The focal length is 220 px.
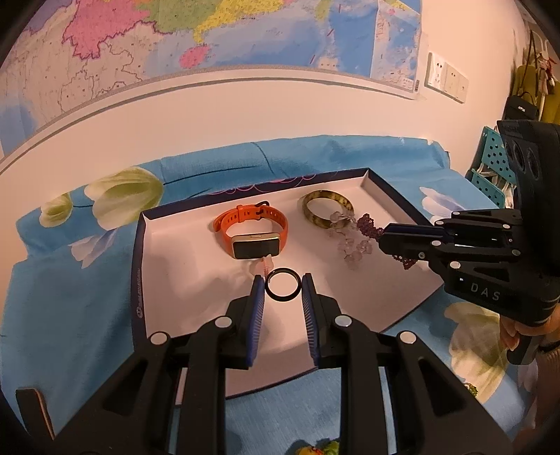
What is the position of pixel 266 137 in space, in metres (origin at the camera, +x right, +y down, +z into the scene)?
(-0.022, -0.130, 0.299)

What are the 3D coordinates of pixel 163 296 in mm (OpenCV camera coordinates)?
(-102, 61, 159)

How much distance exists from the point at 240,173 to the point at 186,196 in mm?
81

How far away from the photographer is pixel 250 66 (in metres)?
0.22

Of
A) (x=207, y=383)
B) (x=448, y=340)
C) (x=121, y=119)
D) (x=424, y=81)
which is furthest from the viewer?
(x=424, y=81)

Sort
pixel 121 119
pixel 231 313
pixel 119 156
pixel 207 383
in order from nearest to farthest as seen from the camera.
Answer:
pixel 207 383 → pixel 231 313 → pixel 121 119 → pixel 119 156

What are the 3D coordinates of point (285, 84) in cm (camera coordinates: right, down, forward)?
(0.6, -19.7, 25.4)

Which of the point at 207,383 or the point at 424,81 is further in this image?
the point at 424,81

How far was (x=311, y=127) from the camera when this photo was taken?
31.5cm

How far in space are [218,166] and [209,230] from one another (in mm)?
102

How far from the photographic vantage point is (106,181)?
21.9cm

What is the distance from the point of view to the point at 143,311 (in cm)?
13.0

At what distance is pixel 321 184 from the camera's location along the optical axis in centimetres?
26.9

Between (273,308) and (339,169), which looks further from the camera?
(339,169)

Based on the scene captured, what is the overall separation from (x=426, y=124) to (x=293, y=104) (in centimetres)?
37.3

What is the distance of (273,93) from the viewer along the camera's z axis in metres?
0.26

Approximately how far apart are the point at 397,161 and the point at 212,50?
390 millimetres

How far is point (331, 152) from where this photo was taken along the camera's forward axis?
33.2 centimetres

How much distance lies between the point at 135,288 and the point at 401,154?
1.613 feet

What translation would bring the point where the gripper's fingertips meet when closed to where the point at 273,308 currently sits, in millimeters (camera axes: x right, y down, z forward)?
(-6, 32, 33)

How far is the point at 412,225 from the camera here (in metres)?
0.15

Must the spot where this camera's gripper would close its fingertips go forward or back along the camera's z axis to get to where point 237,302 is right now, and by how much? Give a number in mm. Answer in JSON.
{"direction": "back", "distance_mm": 34}

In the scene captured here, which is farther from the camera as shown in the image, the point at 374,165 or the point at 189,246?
the point at 374,165

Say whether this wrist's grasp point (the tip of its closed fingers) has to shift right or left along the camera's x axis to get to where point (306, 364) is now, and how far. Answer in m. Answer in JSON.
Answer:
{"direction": "right", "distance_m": 0.018}

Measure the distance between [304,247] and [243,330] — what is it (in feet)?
0.46

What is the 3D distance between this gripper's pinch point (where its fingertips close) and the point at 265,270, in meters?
0.05

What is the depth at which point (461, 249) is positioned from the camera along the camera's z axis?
10.1 cm
